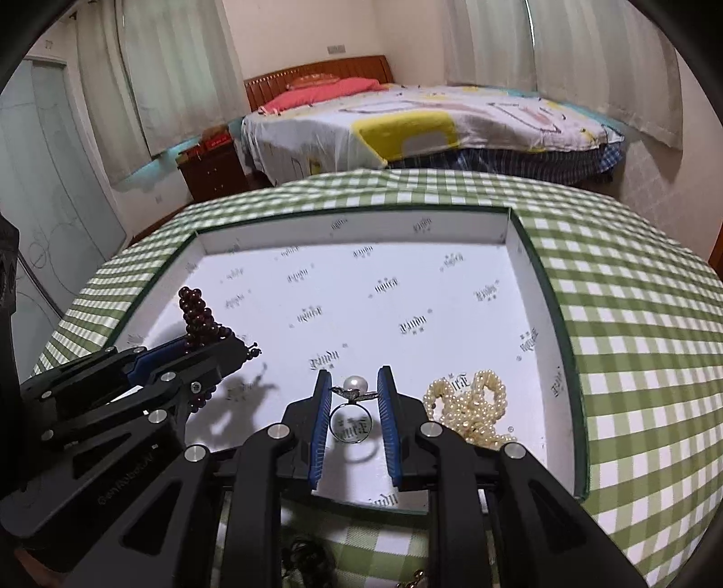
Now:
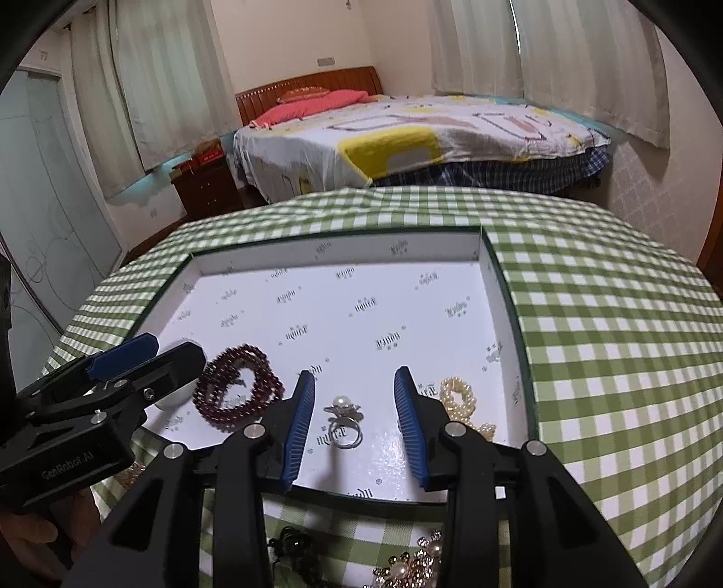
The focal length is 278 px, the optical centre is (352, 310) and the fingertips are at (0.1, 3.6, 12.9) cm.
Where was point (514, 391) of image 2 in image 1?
[553, 384]
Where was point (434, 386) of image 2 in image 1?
[466, 376]
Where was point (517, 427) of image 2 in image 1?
[558, 422]
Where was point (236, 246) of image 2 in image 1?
[243, 222]
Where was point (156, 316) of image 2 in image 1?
[155, 297]
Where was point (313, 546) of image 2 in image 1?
[328, 559]
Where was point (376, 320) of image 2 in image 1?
[398, 302]
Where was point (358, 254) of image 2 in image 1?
[377, 232]
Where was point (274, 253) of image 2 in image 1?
[285, 230]
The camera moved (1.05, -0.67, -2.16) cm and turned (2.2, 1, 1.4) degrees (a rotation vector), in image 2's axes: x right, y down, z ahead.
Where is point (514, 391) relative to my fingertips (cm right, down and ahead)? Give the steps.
Match in image 1: (553, 384)
Lens distortion: too large to triangulate
Estimated depth ~ 13.3 cm
Right of the camera ~ 9.1 cm
Down from the camera ~ 4.6 cm
From the fingertips = (right, down, depth) - fingertips = (9.1, 4.6, 13.3) - (0.1, 3.6, 12.9) = (9.0, 1.0, 0.4) cm
Between the fingers? no
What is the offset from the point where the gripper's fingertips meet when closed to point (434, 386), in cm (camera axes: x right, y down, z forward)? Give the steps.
Match in image 1: (466, 376)
Lens distortion: too large to triangulate
Estimated depth ~ 16.4 cm
Right of the camera ~ 5.2 cm
Down from the camera ~ 4.7 cm
From the fingertips = (right, down, depth) - fingertips = (5.2, 4.7, 16.4) - (0.1, 3.6, 12.9) = (5.1, 1.1, 3.5) cm
Between the fingers? no
